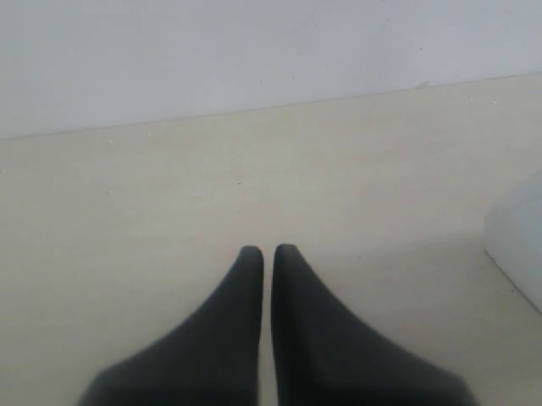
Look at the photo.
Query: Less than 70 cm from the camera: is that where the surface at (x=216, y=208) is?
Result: yes
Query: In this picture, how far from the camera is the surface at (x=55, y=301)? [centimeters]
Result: Close to 36.4 cm.
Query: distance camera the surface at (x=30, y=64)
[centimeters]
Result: The depth is 60.1 cm.
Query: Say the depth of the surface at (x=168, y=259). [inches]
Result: The surface at (x=168, y=259) sits about 15.7 in away.
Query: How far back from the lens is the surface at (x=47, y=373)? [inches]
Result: 12.0 in or so.
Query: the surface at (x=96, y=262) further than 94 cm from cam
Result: no
